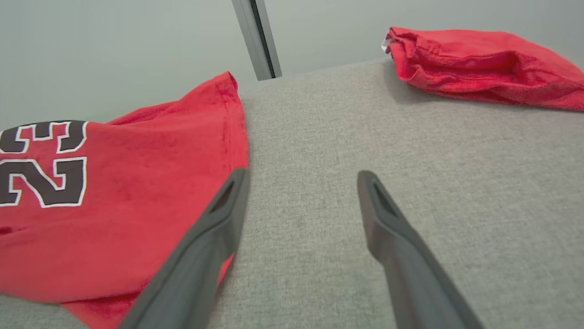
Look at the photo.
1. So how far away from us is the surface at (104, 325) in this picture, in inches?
5.8 inches, roughly.
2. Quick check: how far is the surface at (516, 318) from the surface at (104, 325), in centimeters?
Roughly 20.4 centimeters.
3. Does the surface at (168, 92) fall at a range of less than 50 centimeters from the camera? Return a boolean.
false
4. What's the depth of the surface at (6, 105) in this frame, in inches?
The camera is 30.0 inches from the surface at (6, 105).
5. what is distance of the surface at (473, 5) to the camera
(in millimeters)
That's 537 millimeters.
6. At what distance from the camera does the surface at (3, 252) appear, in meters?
It's roughly 0.182 meters from the lens.
